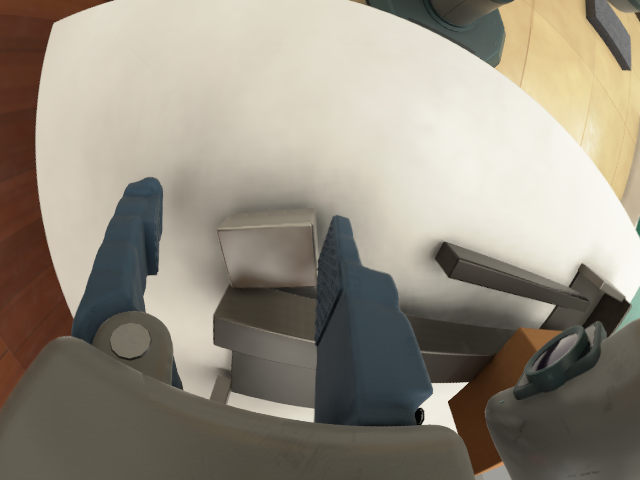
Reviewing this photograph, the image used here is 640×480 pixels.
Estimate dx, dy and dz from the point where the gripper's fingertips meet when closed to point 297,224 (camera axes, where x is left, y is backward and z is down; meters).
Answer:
(0.015, 0.005, -0.008)

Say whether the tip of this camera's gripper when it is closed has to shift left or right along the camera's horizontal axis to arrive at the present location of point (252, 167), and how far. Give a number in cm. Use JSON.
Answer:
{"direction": "left", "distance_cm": 4.6}

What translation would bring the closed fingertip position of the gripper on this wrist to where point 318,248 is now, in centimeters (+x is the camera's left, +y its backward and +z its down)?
(0.3, -3.3, 0.7)

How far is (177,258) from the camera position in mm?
184

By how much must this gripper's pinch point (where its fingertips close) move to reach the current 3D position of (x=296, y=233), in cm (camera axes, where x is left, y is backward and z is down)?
(1.6, 0.3, -0.3)

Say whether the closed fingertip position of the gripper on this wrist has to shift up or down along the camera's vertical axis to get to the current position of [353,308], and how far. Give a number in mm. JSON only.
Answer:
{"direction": "down", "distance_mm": 20}

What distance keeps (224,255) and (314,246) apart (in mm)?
58

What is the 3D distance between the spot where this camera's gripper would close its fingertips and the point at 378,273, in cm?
6.1

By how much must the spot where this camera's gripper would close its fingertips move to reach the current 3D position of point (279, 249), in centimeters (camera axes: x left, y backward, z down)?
(2.7, -0.2, 0.7)

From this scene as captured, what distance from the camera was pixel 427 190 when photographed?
6.17 inches

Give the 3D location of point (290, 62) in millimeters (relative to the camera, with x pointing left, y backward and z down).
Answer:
(18, -123, -107)

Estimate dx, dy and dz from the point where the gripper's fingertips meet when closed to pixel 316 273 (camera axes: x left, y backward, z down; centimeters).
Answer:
(0.5, -0.9, 2.2)

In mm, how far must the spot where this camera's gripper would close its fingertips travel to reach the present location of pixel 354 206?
35

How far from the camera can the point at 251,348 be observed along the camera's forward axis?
5.85 inches

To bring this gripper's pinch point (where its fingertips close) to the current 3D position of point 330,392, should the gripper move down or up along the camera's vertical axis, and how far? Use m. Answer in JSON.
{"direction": "down", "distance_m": 0.043}

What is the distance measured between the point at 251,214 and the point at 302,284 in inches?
2.24

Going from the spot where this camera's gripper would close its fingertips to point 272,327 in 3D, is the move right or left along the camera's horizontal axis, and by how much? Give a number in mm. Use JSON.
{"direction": "left", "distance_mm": 32}

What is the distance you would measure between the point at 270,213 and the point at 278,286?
1.88 inches

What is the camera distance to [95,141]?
0.449 ft

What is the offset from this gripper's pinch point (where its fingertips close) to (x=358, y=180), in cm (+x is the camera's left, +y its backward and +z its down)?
(-2.2, -1.1, -3.7)
